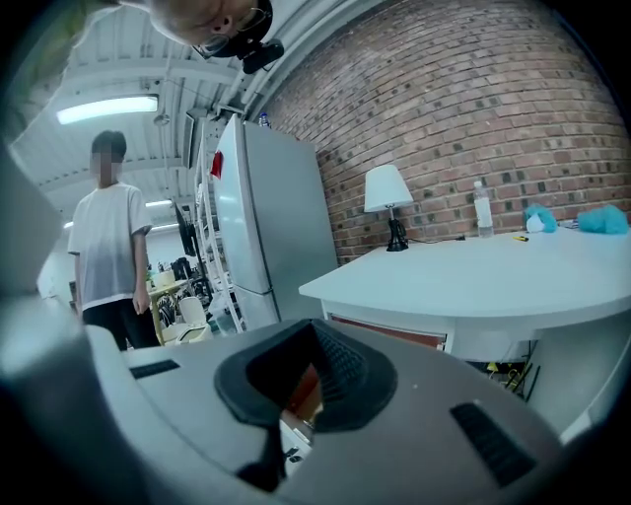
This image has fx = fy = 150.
Operator: what is distance of the spot at (243, 115) to the camera
Use a full sentence.
Robot: The spot at (243, 115) sits 143.4 cm from the camera.
Operator: From the spot at (243, 115), how far is the spot at (216, 132)? Use a full sentence.
Robot: The vector from the spot at (243, 115) to the spot at (216, 132) has a length of 76.6 cm.
Operator: Say the depth of the spot at (229, 327). Use a full sentence.
Robot: From where the picture was taken, the spot at (229, 327) is about 111.2 cm away.
Operator: What is the Euclidean distance between the spot at (229, 327) and the spot at (332, 158)? Use a full sentence.
Robot: The direct distance between the spot at (229, 327) and the spot at (332, 158) works out to 156.5 cm.
Operator: The spot at (187, 233) and the spot at (442, 302): distance? Use a full sentence.
Robot: A string stretched from the spot at (187, 233) to the spot at (442, 302) would measure 281.7 cm.
